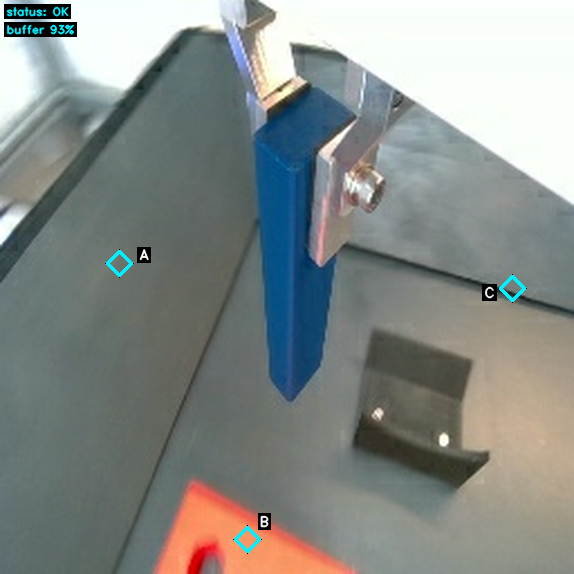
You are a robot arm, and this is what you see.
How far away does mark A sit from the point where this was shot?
40.3cm
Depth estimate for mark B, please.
32.3cm
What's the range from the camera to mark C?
49.4cm
